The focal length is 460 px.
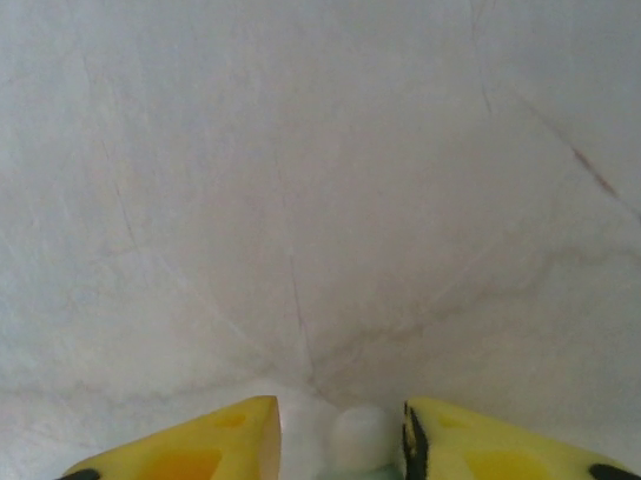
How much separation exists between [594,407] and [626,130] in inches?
1.93

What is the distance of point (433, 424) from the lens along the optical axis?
2.97 inches

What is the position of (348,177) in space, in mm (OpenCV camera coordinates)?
(6, -12, 92)

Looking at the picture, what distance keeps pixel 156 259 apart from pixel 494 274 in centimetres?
7.7

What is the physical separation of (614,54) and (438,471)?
70 millimetres

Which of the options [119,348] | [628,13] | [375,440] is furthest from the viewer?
[119,348]

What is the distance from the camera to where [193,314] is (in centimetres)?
11.0

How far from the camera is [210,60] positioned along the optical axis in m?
0.099

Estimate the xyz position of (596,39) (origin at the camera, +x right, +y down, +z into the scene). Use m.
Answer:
(0.045, -0.033, 0.073)

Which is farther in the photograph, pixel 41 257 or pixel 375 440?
pixel 41 257

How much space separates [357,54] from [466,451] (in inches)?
2.80

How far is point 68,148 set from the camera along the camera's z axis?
11.7cm

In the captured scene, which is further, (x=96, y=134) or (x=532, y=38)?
(x=96, y=134)

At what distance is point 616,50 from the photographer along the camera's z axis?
0.073 metres

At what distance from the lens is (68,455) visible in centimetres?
13.4

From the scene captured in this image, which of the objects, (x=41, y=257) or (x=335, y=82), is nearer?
(x=335, y=82)

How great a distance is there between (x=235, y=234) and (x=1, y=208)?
0.074 m

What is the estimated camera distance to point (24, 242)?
127 millimetres

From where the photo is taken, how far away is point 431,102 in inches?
3.31

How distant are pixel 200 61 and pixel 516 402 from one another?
9.4 centimetres

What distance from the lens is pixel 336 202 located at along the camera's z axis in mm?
93

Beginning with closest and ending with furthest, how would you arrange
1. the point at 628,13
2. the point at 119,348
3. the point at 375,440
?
the point at 628,13 < the point at 375,440 < the point at 119,348

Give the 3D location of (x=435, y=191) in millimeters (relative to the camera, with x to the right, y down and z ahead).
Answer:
(22, -9, 86)
